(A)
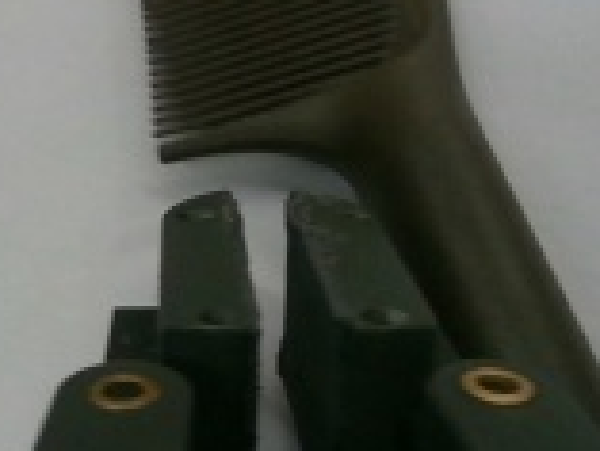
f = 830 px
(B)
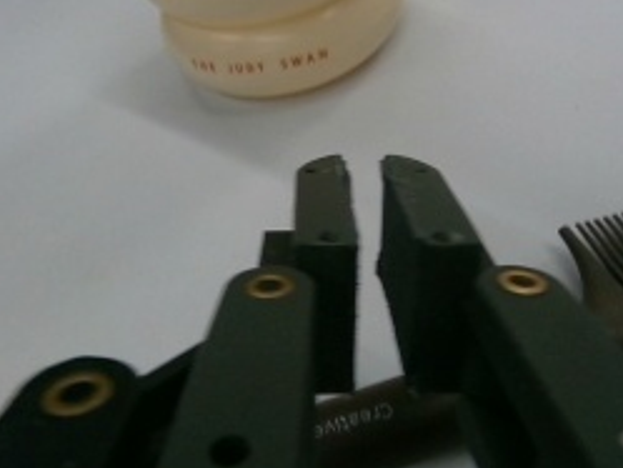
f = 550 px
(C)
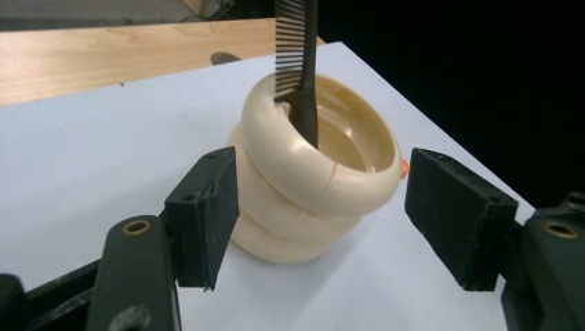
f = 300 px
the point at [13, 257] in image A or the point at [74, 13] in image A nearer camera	the point at [13, 257] in image A
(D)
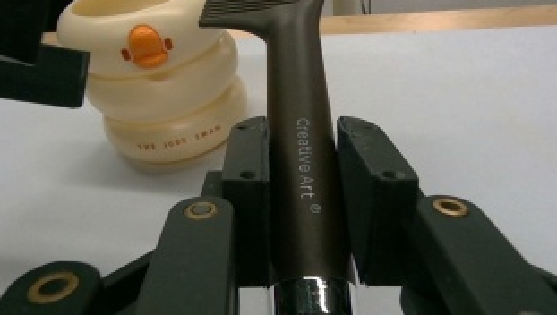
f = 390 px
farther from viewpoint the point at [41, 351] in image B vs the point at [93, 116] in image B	the point at [93, 116] in image B
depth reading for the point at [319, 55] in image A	13.2 cm
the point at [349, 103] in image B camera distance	20.6 cm
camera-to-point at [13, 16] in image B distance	31.9 cm
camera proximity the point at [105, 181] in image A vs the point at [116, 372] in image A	the point at [116, 372] in image A
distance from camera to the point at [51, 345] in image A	11.7 cm
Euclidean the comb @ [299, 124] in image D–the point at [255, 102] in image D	21.7 cm
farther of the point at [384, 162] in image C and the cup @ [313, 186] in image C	the point at [384, 162] in image C
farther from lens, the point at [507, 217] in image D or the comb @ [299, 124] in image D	the point at [507, 217] in image D
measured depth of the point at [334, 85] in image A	12.6 cm
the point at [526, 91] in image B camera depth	19.0 cm
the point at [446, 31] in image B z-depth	22.1 cm
